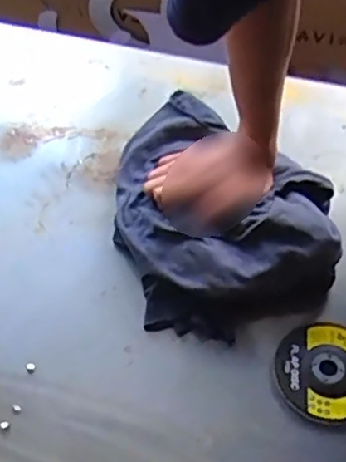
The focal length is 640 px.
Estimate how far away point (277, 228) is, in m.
0.627
